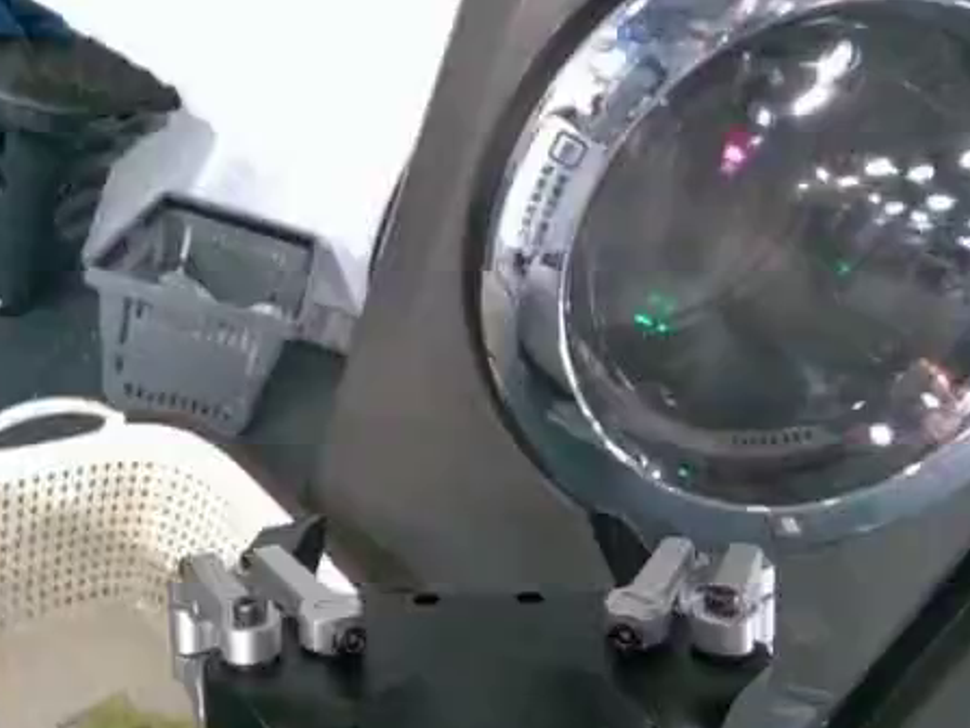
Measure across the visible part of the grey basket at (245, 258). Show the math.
Actual size ≈ 24.6 cm
Edges: (92, 284), (287, 342)
Size in pixels = √((287 − 92)² + (342 − 284)²) = 203 px
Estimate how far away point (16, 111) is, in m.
0.89
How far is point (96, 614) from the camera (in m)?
0.70
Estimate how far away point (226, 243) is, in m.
1.25
